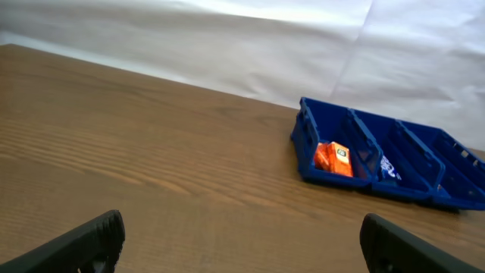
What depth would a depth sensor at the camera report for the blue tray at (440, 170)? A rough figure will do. 0.36 meters
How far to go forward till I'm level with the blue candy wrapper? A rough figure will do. 0.28 meters
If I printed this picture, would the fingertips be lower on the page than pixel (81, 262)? No
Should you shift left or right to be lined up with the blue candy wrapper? Right
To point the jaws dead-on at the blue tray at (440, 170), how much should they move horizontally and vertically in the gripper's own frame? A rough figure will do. Right 0.28 meters, then down 0.13 meters
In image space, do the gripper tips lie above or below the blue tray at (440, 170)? Below
